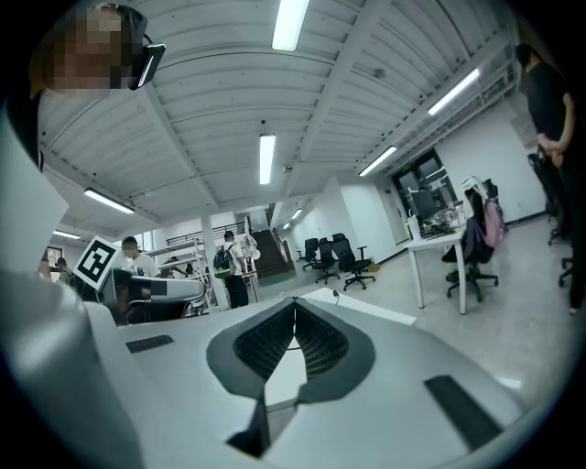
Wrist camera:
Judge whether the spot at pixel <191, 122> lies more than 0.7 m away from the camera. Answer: Yep
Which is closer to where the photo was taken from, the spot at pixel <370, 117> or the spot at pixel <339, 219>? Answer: The spot at pixel <370, 117>
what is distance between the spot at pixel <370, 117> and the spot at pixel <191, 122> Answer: Approximately 2.82 m
